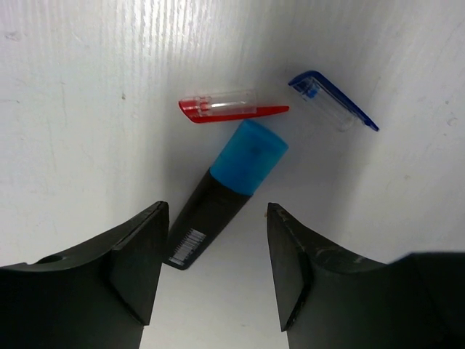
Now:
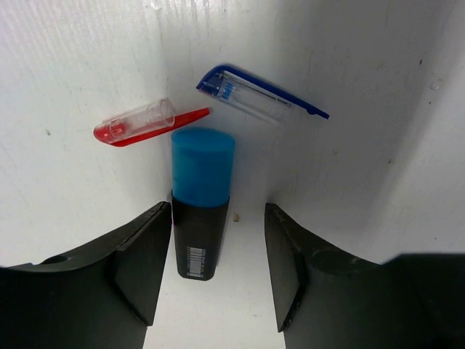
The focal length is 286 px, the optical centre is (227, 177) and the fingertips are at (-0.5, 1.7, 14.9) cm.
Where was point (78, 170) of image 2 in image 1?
[135, 140]
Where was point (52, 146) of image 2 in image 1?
[120, 111]
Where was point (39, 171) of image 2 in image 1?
[90, 135]
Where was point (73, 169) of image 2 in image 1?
[130, 137]
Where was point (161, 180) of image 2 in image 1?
[204, 160]
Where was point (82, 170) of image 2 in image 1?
[139, 140]
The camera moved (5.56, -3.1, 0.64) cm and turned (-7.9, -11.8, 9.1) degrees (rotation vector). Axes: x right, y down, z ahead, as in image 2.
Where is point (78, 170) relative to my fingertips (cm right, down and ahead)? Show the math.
Match in image 1: (135, 140)
Lens distortion: small
Corrected for the turn = (135, 140) rotated by (7.9, 11.8, -9.1) degrees = (188, 112)
Parallax in x = 188 − 78 = 110 px
Pixels from centre = 188 − 227 = -39 px
Depth = (focal length × move right − pixels from centre × move ahead) ÷ parallax = (286 × 5.56 − (-39) × 0.64) ÷ 110 = (1590.16 − (-24.96)) ÷ 110 = 1615.12 ÷ 110 = 14.7 cm
Right of the camera = (x − centre x) × depth ÷ focal length = (78 − 227) × 14.7 ÷ 286 = -7.7 cm
Down from the camera = (y − centre y) × depth ÷ focal length = (170 − 177) × 14.7 ÷ 286 = -0.4 cm
Offset = (right, down, depth) − fingertips = (-7.7, -0.4, 14.7) − (-0.5, 1.7, 14.9) = (-7.2, -2.1, -0.2) cm
Between the fingers? no
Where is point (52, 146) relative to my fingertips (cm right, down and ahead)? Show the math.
Match in image 1: (120, 111)
Lens distortion: small
Corrected for the turn = (120, 111) rotated by (7.9, 11.8, -9.1) degrees = (169, 86)
Parallax in x = 169 − 52 = 117 px
Pixels from centre = 169 − 227 = -58 px
Depth = (focal length × move right − pixels from centre × move ahead) ÷ parallax = (286 × 5.56 − (-58) × 0.64) ÷ 117 = (1590.16 − (-37.12)) ÷ 117 = 1627.28 ÷ 117 = 13.9 cm
Right of the camera = (x − centre x) × depth ÷ focal length = (52 − 227) × 13.9 ÷ 286 = -8.5 cm
Down from the camera = (y − centre y) × depth ÷ focal length = (146 − 177) × 13.9 ÷ 286 = -1.5 cm
Offset = (right, down, depth) − fingertips = (-8.5, -1.5, 13.9) − (-0.5, 1.7, 14.9) = (-8.0, -3.2, -1.0) cm
Between the fingers? no
